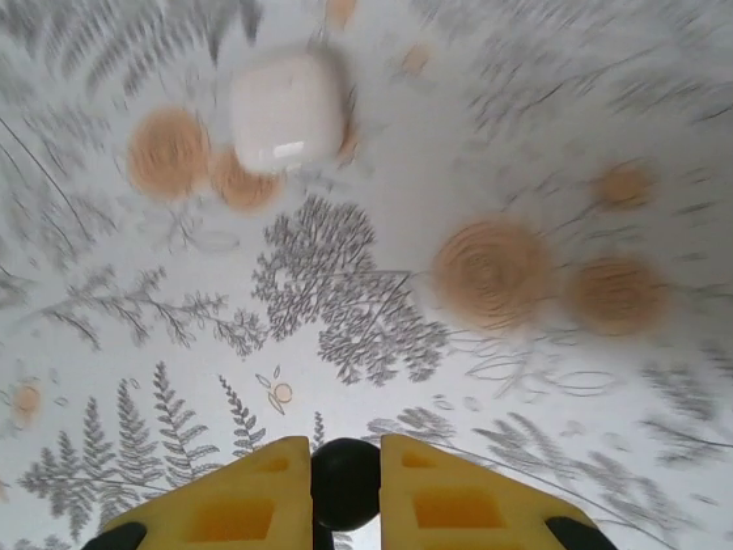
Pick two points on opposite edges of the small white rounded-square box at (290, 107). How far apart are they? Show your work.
Real size: about 5.1 cm
Edge pixels: (229, 124), (351, 91)
Size in the image = sqrt((351 - 229)^2 + (124 - 91)^2) = 126 px
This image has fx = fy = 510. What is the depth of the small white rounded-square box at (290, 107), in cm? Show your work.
Depth = focal length * real size / size in the image = 510 * 5.1 / 126 = 20.6 cm
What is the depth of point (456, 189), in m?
0.19
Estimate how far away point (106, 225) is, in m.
0.23
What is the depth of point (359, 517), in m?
0.09
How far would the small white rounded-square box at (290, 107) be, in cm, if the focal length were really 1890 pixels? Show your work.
Depth = focal length * real size / size in the image = 1890 * 5.1 / 126 = 76.5 cm
